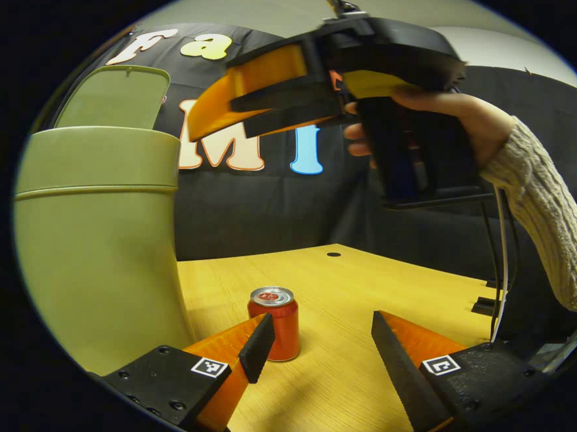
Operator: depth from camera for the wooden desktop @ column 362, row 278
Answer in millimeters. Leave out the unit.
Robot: 509
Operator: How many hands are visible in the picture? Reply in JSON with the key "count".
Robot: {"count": 1}
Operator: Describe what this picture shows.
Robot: A red drink can stands on a yellowish wooden table beside a green bin, with gripper jaws in the foreground and a person in a knitted sleeve holding up another black and orange gripper in front of a dark wall with colorful letters.
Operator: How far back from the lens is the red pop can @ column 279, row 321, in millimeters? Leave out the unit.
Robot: 195
